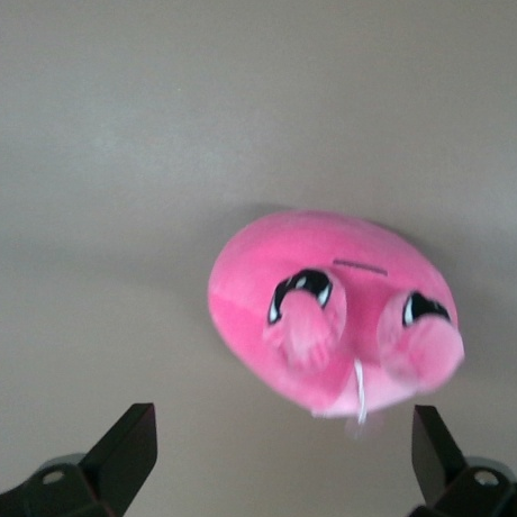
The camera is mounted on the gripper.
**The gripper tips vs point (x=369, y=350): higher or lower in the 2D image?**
The gripper tips are lower in the 2D image.

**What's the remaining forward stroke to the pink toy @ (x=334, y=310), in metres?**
Looks like 0.072 metres.

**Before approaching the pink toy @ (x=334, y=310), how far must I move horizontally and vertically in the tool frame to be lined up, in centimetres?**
Shift 2.2 centimetres right and 3.2 centimetres up.

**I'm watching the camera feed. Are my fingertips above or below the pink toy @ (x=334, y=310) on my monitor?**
In the photo, the fingertips are below the pink toy @ (x=334, y=310).

